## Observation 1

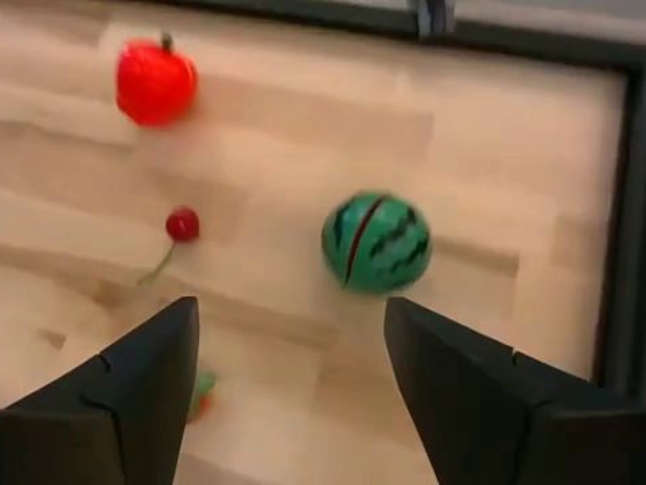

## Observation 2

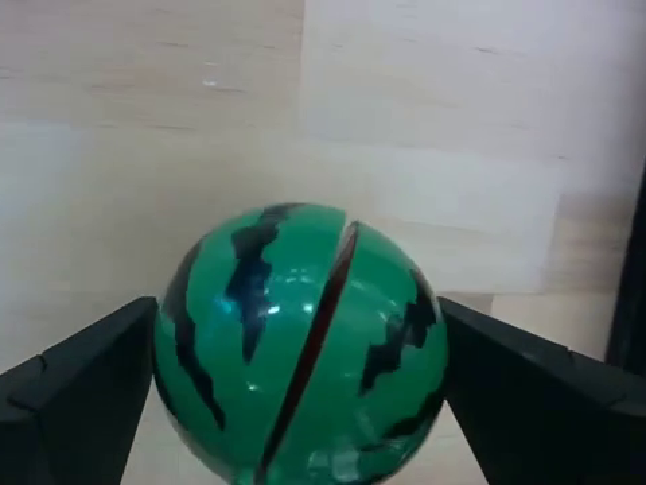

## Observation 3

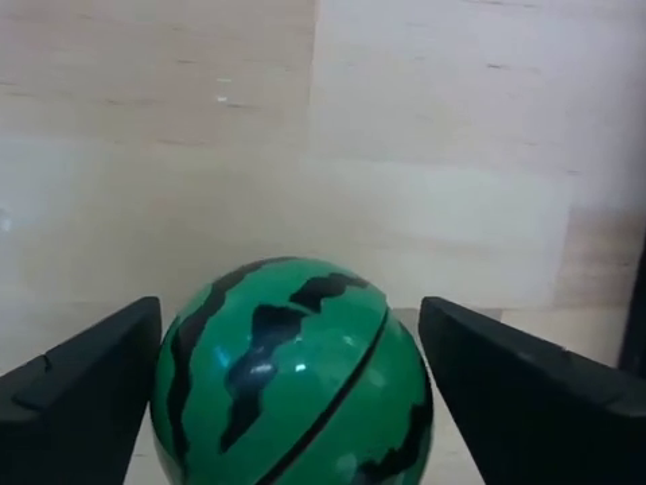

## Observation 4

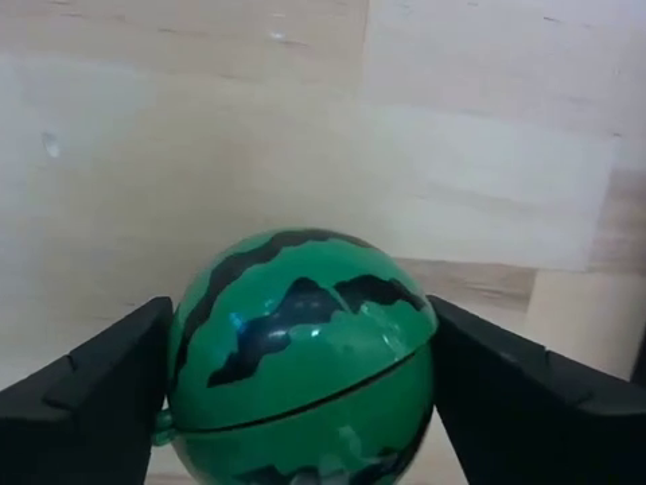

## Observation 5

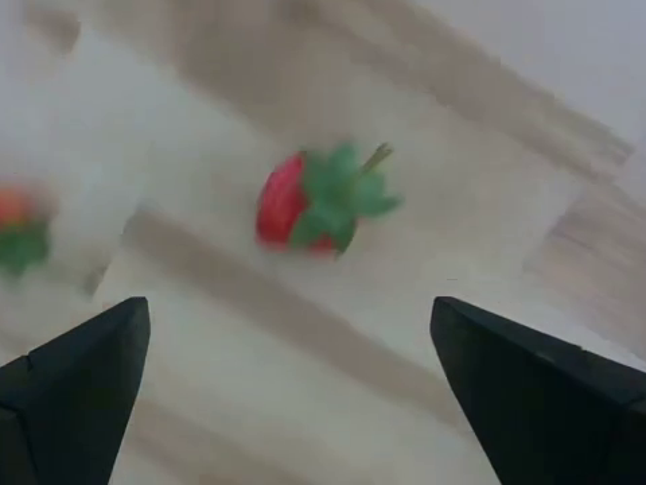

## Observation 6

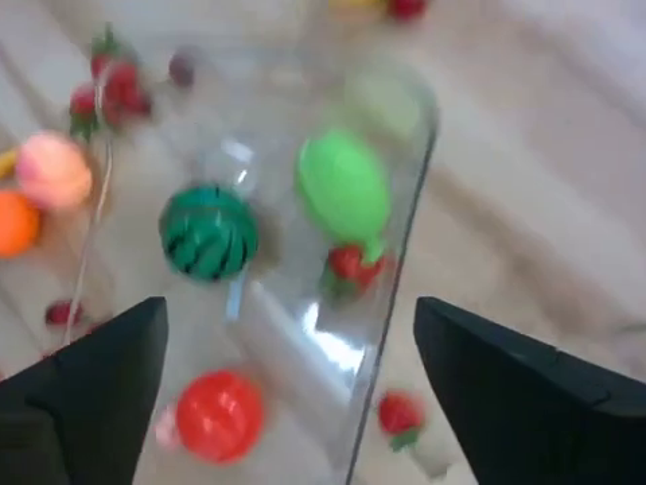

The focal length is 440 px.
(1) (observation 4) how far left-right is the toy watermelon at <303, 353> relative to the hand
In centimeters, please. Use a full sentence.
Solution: The side offset from the fingertips to the toy watermelon at <303, 353> works out to 0.3 centimetres left.
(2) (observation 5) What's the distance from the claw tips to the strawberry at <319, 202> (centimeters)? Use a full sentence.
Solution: The straight-line distance between the gripper tips and the strawberry at <319, 202> is 3.5 centimetres.
